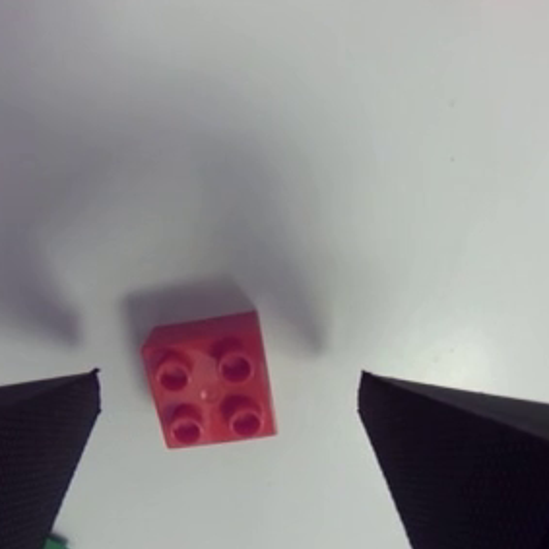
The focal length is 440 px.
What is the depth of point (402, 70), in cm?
11.6
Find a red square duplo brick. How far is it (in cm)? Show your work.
Position in the image: (202, 354)
Endpoints: (151, 390), (266, 373)
Size in the image = √((266 - 151)² + (390 - 373)²) = 116 px
True size ≈ 3.0 cm
Distance = focal length × true size / size in the image = 440 × 3.0 / 116 = 11.4 cm
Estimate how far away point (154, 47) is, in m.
0.115
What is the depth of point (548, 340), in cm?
12.9
